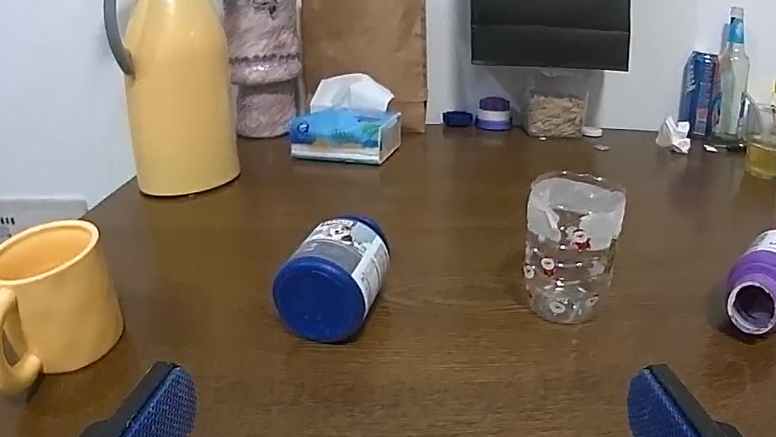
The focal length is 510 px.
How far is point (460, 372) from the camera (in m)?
0.305
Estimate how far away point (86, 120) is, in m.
0.916
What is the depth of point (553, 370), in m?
0.303
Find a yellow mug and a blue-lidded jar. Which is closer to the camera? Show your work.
Yellow mug: at (55, 302), depth ≈ 26.5 cm
Blue-lidded jar: at (328, 286), depth ≈ 30.9 cm
Comparison: 26.5 < 30.9
Answer: yellow mug
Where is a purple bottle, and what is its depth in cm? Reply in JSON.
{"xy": [767, 283], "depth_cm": 28.8}
